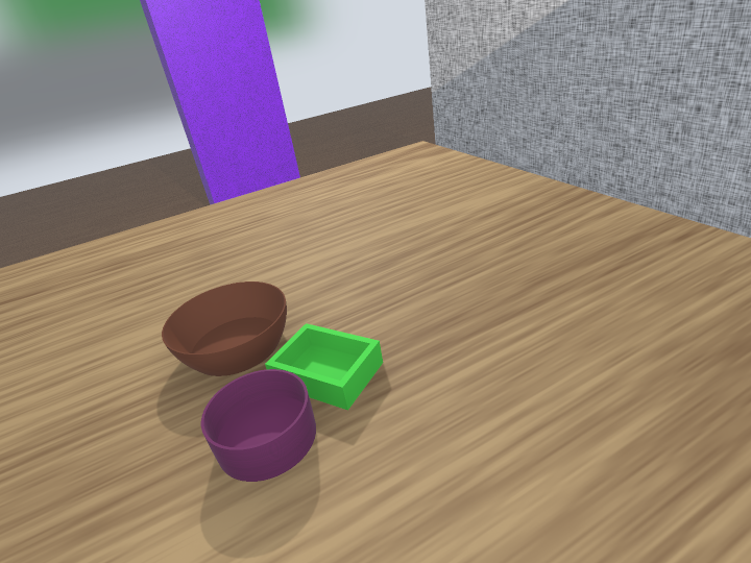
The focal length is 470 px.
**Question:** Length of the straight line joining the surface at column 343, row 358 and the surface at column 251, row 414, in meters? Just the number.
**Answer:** 0.082

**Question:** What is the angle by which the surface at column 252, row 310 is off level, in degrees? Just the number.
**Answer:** 61

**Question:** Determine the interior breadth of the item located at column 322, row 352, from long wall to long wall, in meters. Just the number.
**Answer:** 0.043

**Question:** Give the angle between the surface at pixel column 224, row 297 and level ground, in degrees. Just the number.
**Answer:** 74

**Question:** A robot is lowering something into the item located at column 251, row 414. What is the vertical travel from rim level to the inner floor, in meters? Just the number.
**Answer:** 0.025

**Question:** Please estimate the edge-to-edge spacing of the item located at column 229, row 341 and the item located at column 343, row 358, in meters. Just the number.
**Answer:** 0.014

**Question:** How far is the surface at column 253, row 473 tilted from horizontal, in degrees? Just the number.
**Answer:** 88

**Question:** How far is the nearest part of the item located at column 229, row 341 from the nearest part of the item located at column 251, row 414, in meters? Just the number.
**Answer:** 0.032

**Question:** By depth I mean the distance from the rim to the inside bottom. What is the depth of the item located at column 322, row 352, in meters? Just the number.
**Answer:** 0.017

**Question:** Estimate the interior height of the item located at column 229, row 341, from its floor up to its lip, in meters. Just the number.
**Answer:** 0.032

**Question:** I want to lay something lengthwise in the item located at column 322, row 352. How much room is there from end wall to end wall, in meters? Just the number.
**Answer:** 0.060

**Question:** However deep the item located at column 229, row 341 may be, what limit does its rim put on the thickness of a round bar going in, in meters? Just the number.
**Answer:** 0.102

